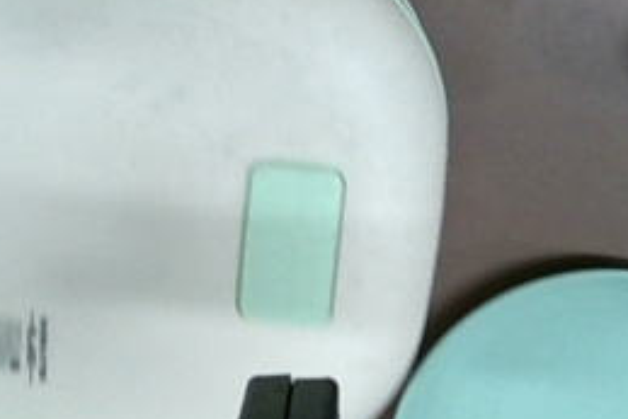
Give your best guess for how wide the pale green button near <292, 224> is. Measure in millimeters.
26
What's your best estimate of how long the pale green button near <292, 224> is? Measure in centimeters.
4.3
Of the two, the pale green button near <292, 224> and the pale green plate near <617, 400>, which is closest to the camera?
pale green button
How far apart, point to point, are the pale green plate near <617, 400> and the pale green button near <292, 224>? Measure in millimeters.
257
